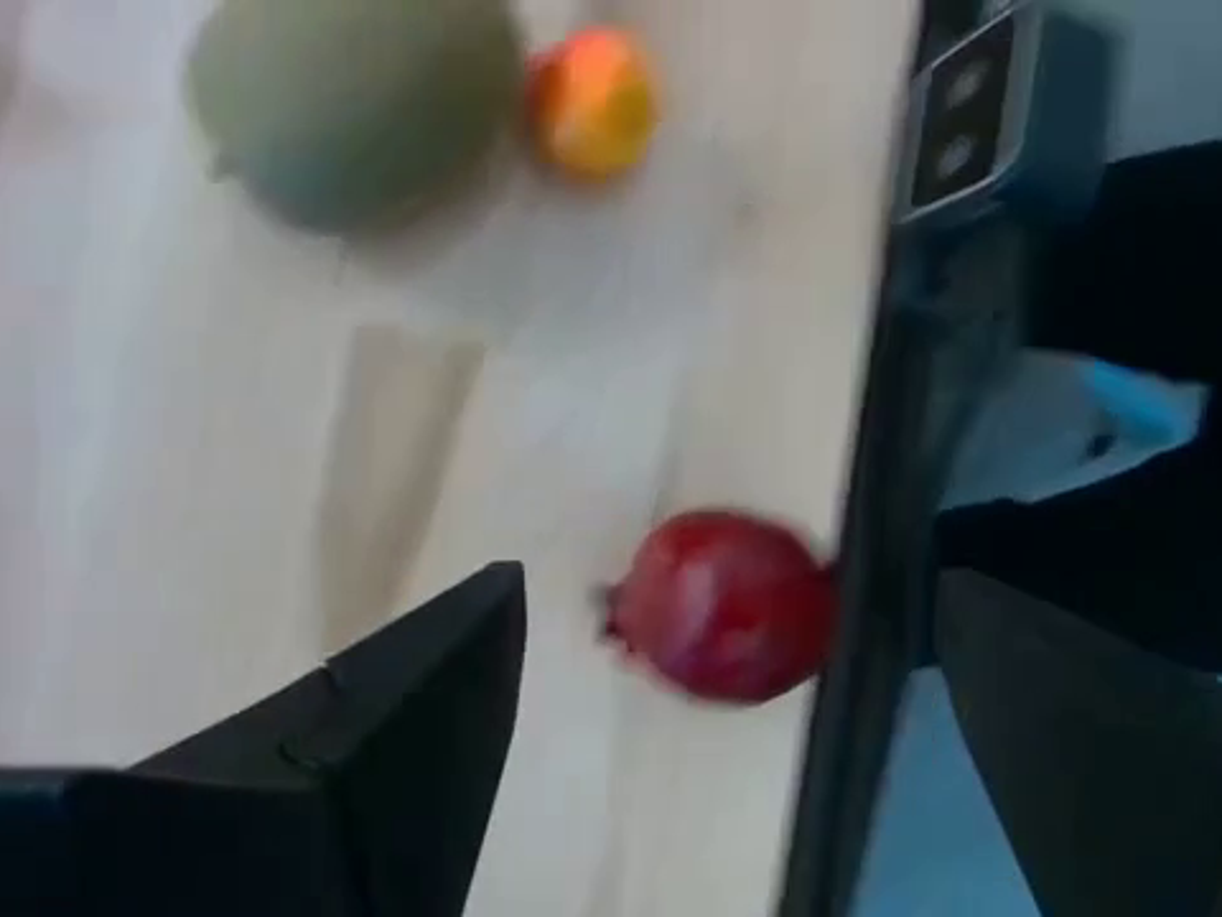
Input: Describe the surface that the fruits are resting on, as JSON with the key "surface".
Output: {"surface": "pale, light-coloured flat tabletop"}
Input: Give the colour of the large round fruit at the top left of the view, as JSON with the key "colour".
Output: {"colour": "green"}
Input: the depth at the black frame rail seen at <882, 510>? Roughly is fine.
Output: Looks like 23 centimetres.
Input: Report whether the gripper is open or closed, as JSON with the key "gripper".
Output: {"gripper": "open"}
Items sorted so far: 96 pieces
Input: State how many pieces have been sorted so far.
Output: So far, 96 pieces have been sorted.
